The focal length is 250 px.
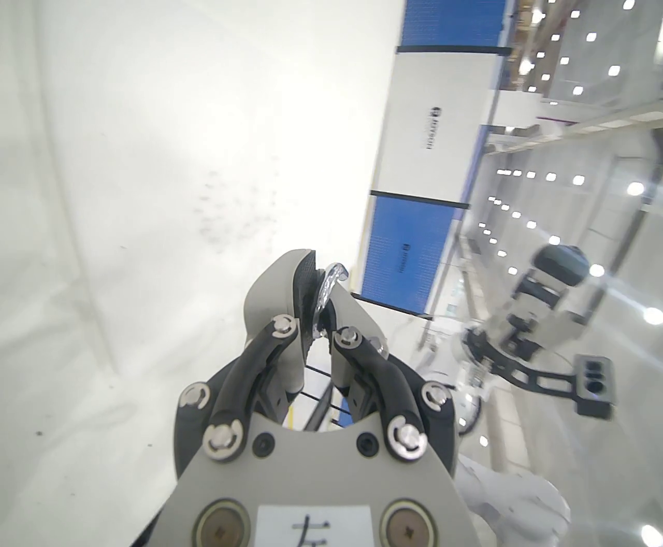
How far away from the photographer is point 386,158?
2782 mm

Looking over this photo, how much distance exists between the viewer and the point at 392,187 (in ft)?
9.448

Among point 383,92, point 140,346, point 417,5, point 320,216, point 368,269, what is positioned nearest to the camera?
point 140,346

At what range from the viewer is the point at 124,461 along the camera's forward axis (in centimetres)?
16.4

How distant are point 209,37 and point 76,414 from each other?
0.737 ft

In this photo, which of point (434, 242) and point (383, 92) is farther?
point (434, 242)

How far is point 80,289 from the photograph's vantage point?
4.48 inches

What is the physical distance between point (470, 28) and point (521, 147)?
851.5 centimetres

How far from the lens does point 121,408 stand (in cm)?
15.2

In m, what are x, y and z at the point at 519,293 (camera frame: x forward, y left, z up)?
(0.290, -0.237, -0.025)

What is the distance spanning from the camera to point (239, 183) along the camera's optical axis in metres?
0.188

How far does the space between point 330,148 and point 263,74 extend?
149 mm

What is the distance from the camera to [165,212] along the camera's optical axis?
0.141m

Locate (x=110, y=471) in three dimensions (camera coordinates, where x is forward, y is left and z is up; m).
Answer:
(0.154, 0.145, -0.135)

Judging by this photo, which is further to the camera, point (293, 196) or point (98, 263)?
point (293, 196)

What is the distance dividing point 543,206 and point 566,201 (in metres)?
0.580

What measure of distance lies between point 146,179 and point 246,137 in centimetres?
8.4

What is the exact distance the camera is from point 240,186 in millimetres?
190

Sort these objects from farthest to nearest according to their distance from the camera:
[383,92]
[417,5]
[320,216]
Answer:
1. [417,5]
2. [383,92]
3. [320,216]

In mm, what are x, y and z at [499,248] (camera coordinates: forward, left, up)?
(7791, -5650, 805)

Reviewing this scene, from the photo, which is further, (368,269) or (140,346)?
(368,269)

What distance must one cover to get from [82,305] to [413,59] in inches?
125.01

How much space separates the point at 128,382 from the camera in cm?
15.2
